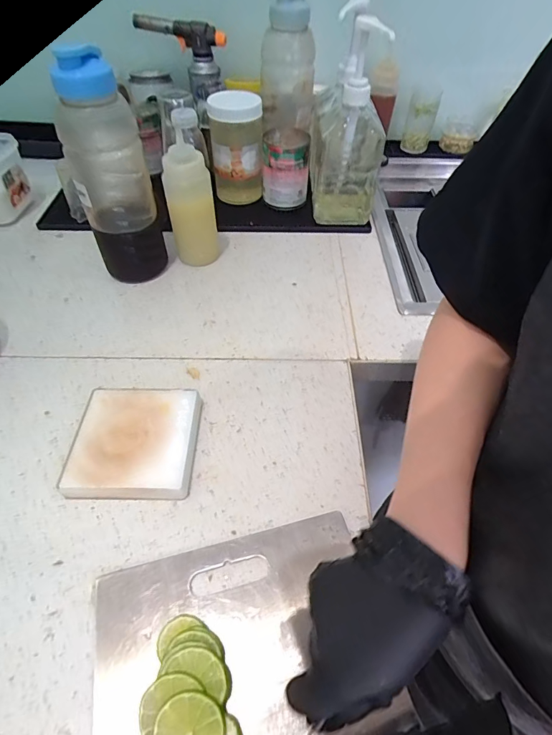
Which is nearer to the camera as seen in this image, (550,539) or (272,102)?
(550,539)

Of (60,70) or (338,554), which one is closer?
(338,554)

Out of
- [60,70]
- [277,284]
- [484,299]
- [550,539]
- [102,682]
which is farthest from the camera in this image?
[277,284]

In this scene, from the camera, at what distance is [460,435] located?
277mm

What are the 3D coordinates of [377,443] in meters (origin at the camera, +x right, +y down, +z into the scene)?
(0.182, 0.136, 0.719)

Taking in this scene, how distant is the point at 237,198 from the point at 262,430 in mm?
476

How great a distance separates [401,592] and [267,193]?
656 millimetres

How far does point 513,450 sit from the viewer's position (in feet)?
0.832

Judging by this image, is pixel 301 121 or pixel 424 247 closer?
pixel 424 247

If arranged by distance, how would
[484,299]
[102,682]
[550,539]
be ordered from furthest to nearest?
[102,682] > [484,299] > [550,539]

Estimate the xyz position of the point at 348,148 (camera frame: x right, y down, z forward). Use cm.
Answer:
(11.4, -34.3, 62.7)

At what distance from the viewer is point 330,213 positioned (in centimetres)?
68.9

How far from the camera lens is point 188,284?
60.8 cm

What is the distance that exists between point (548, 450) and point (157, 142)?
0.809 metres

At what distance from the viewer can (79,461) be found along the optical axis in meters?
0.403

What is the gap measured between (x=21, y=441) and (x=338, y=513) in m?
0.346

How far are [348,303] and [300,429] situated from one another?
8.95 inches

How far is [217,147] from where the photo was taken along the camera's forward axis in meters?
0.660

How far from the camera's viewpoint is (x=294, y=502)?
0.400 m

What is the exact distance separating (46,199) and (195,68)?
1.218ft

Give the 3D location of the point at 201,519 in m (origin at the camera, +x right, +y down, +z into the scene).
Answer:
(-0.072, 0.147, 0.389)

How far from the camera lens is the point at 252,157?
680 mm

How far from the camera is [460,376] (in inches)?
11.42
